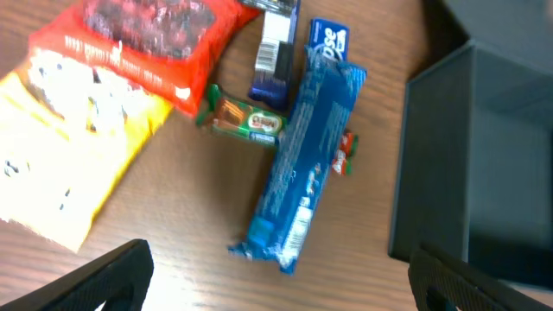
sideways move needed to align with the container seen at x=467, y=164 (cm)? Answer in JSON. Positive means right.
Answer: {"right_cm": 13.9}
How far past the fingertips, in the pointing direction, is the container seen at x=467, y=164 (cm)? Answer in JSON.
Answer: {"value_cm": 11.0}
